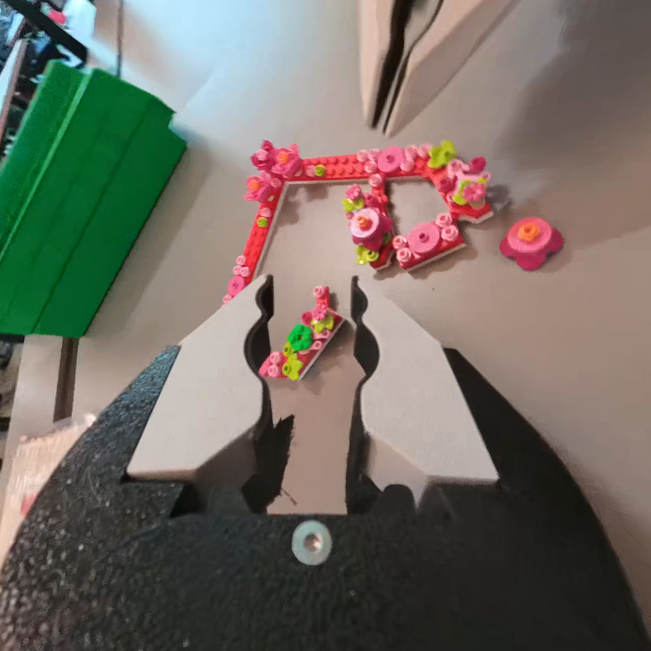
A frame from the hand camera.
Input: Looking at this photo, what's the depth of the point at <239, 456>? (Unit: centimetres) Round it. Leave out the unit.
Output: 7
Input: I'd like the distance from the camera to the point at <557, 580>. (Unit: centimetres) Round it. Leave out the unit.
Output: 5
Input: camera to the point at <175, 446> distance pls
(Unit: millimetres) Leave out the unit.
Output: 67
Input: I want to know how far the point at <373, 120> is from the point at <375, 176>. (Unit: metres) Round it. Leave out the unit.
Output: 0.07
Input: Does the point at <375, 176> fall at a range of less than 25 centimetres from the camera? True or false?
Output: true
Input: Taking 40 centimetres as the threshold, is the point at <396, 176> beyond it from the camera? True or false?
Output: false
